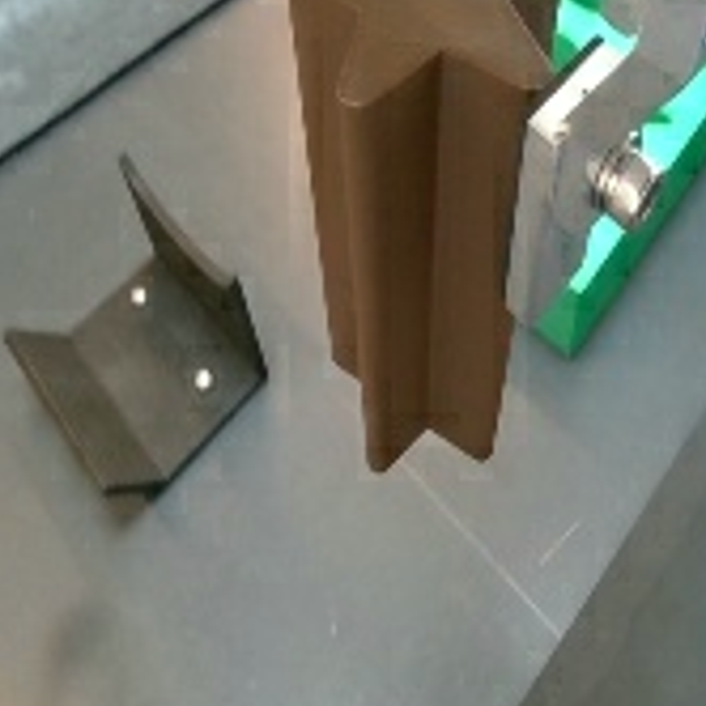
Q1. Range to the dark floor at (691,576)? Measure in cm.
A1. Looking through the camera, the dark floor at (691,576) is about 28.8 cm away.

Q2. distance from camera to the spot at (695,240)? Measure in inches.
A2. Along the camera's viewing axis, the spot at (695,240) is 16.8 in out.

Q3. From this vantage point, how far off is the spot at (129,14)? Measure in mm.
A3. From the viewpoint of this photo, the spot at (129,14) is 589 mm away.

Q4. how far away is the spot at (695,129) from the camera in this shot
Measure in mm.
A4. Looking through the camera, the spot at (695,129) is about 404 mm away.

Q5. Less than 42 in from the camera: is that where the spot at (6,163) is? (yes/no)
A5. Yes.

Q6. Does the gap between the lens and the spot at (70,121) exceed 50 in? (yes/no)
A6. No.

